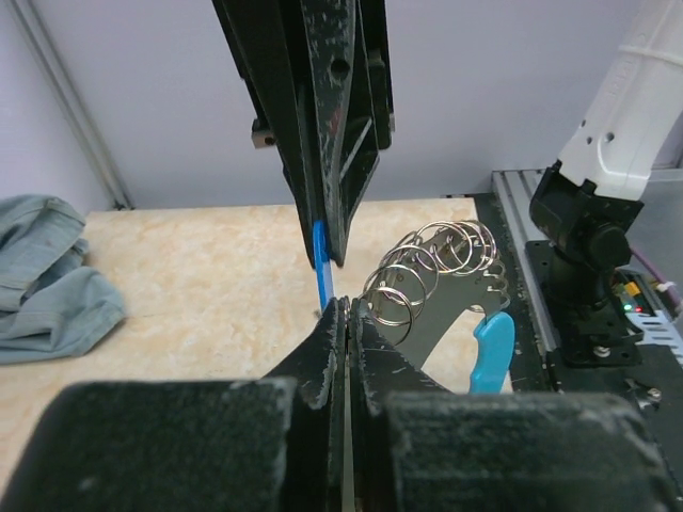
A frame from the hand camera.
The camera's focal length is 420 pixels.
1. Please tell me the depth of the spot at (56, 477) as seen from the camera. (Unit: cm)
3.0 cm.
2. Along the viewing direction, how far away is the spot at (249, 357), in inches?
18.1 in.
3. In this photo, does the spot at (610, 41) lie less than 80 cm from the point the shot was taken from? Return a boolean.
True
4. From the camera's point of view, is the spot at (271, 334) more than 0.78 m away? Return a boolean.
False
